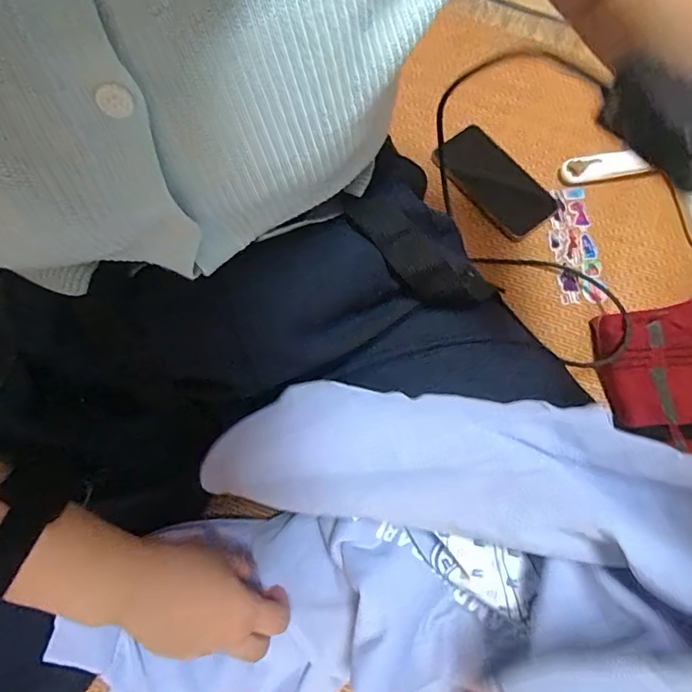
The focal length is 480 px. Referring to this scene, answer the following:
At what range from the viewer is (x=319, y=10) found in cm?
17.4

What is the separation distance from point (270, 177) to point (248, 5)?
0.209ft

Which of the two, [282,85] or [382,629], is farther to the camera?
[382,629]

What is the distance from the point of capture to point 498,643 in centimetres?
33.0

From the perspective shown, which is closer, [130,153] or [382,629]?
[130,153]

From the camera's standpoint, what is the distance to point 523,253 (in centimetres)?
58.8

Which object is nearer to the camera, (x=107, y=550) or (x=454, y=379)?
(x=107, y=550)

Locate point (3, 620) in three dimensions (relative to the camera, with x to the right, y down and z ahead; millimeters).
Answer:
(-348, 279, 492)

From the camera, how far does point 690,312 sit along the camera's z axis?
1.746 ft

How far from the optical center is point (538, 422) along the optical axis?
0.290m

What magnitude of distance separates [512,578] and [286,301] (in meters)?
0.244

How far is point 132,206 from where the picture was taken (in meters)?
0.207

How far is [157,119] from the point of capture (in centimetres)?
18.6

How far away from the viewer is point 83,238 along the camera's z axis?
0.701 ft

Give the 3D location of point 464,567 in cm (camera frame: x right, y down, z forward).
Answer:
(7.3, 13.8, 30.1)

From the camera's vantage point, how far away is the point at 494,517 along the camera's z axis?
0.262 metres

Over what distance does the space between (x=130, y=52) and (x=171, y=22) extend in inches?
0.70

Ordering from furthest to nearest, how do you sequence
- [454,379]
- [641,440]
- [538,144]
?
[538,144], [454,379], [641,440]

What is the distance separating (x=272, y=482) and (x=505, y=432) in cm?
16.3

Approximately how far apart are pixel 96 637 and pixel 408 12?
480mm

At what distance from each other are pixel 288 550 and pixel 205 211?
30.3 centimetres

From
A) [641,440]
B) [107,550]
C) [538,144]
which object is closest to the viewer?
[641,440]

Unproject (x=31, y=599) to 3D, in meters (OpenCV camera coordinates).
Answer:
(-0.173, 0.140, 0.267)
